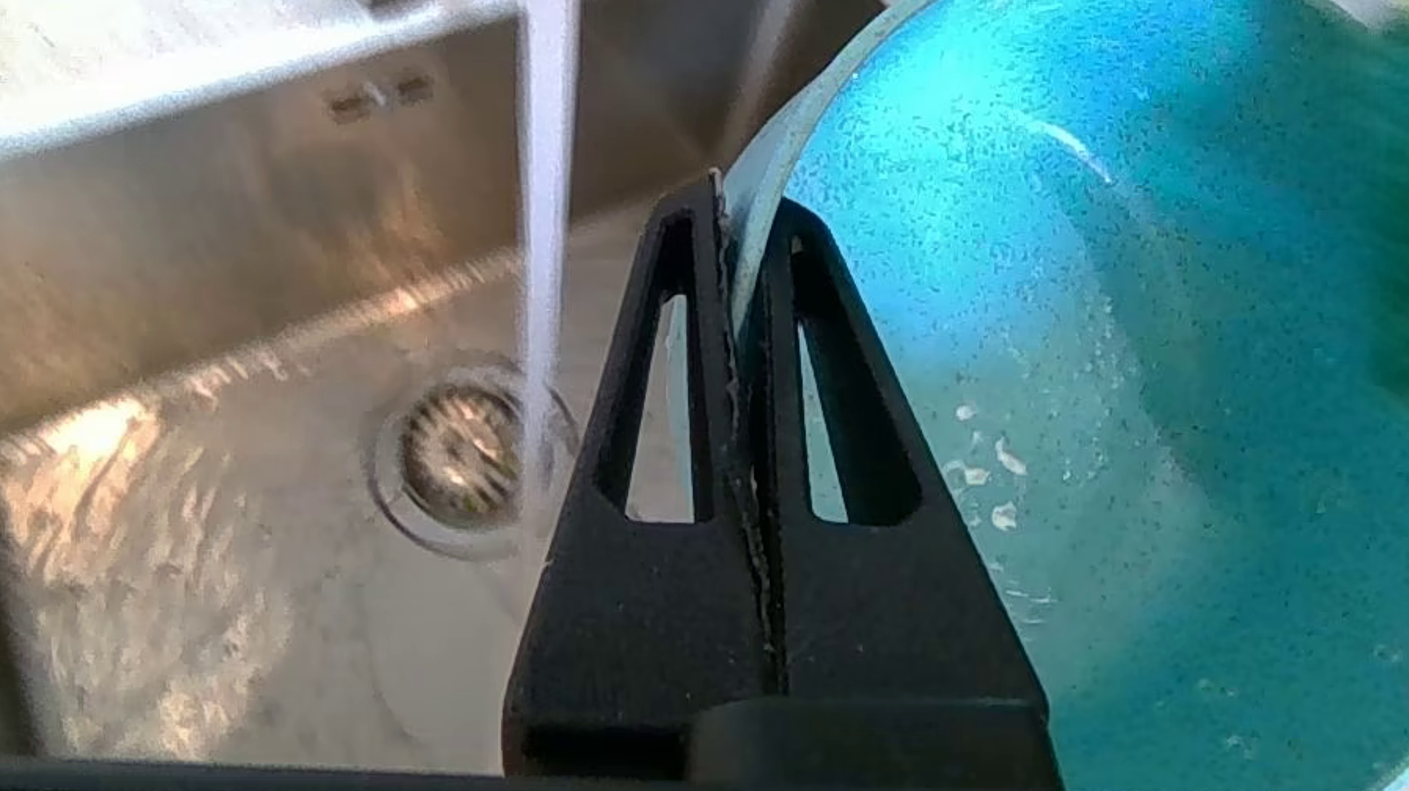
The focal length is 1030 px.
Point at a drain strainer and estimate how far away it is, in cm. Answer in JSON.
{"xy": [453, 473], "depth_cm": 56.3}
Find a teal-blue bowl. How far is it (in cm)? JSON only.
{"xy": [1073, 151], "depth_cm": 16.0}
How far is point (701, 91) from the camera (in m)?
0.595
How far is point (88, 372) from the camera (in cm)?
51.8
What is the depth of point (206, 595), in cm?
51.0
